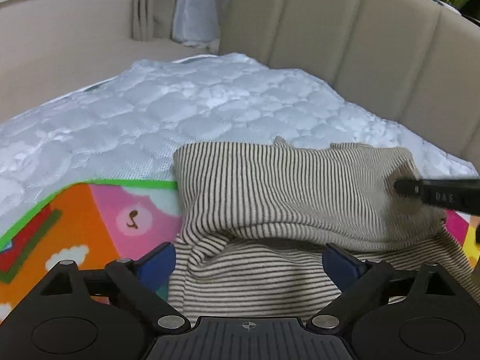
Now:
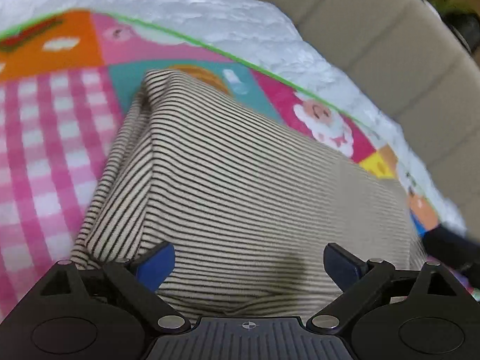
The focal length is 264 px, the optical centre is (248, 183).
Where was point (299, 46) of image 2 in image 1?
[348, 114]
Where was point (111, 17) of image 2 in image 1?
[117, 185]
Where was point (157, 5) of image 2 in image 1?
[172, 131]
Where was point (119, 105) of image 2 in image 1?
hidden
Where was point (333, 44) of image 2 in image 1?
[378, 94]
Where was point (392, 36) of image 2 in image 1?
[434, 62]
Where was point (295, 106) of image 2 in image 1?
hidden
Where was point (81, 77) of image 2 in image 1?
hidden
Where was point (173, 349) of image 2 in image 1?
on the gripper
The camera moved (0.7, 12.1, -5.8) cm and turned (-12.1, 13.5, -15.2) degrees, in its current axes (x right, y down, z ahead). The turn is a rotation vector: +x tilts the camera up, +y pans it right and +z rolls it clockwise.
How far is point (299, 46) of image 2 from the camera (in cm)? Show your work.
In image 1: (348, 114)
Lens distortion: too large to triangulate
Estimated depth ≈ 55.8 cm
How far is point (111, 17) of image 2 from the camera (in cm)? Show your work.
In image 1: (117, 185)
Lens distortion: too large to triangulate
Estimated depth ≈ 23.9 cm
